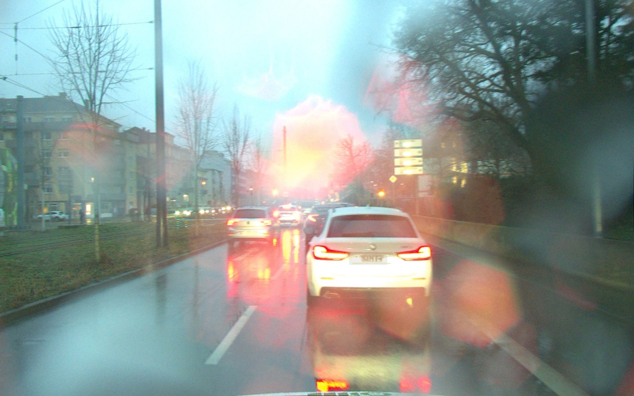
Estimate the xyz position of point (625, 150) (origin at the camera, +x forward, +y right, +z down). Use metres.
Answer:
(11.97, 6.82, -0.94)

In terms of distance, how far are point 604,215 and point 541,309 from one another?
8.70 feet

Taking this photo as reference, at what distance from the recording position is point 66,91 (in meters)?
12.6

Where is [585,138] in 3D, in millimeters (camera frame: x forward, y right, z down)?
(12562, 6201, -1272)

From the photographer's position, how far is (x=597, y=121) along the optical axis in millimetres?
12767

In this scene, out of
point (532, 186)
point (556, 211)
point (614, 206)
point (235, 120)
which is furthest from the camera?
point (235, 120)

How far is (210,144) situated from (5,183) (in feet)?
159

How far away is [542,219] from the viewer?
16.5 meters

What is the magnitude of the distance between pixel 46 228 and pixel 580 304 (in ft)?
108

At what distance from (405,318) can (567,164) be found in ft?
36.2

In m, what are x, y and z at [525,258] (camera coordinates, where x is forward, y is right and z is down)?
(13.58, 5.19, 1.55)

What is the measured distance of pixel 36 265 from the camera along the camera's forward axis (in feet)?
44.7

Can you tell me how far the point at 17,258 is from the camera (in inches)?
603

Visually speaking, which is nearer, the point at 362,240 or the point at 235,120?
the point at 362,240

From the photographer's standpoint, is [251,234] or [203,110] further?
[203,110]

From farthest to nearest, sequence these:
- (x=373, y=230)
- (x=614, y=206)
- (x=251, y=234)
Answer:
(x=251, y=234) → (x=614, y=206) → (x=373, y=230)

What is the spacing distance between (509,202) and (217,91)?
13230mm

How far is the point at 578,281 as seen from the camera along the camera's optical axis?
33.8 ft

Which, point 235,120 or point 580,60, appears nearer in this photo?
point 580,60

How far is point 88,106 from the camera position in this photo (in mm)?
13070

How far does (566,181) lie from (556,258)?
12.6 feet

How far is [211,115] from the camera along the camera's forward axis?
77.9ft

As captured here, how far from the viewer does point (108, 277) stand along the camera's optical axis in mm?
10348
